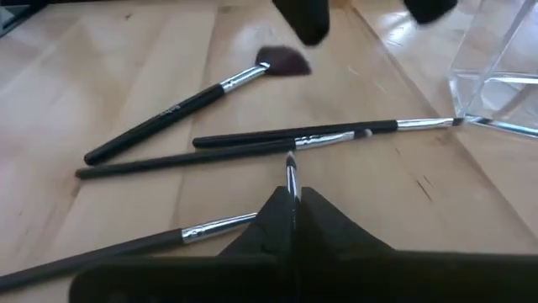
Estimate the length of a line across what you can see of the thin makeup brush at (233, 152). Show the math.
Real size ≈ 18.4 cm
Edge pixels: (75, 175), (371, 133)
Size in pixels = √((371 − 75)² + (175 − 133)²) = 299 px
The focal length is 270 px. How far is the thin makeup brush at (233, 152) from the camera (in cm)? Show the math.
Distance from the camera = focal length × real size / size in pixels = 270 × 18.4 / 299 = 16.6 cm
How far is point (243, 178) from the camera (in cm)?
16.0
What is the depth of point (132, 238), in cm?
13.8
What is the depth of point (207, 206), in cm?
14.8
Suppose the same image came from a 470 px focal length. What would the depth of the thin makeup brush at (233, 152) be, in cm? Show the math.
Distance from the camera = focal length × real size / size in pixels = 470 × 18.4 / 299 = 28.9 cm
